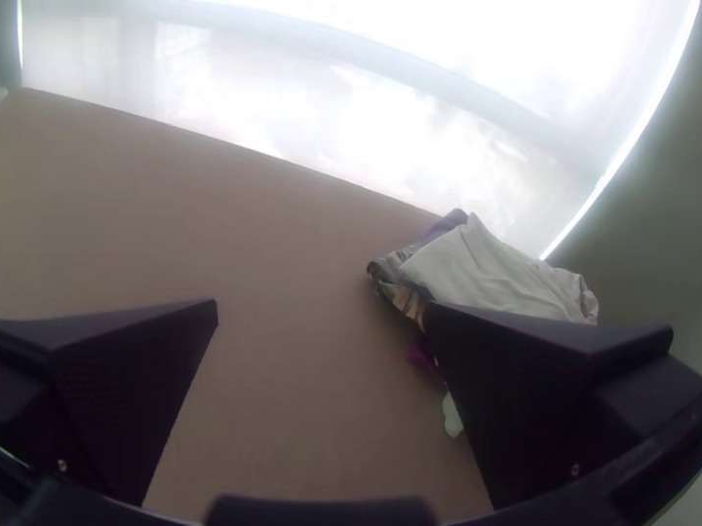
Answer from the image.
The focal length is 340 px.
> From where the camera stands, is the surface at [125, 281] or the surface at [373, 136] closer?
The surface at [125, 281]
> For this image, determine the depth of the surface at [369, 268].
17.0 in
> Give me the range from the camera to the surface at [456, 427].
13.1 in
> Give me the range from the camera to the surface at [455, 191].
30.0 in
> Can you tell how far the surface at [319, 268] is from the camera?
17.1 in
> Guess how far the surface at [243, 270] is from the lens.
15.5 in
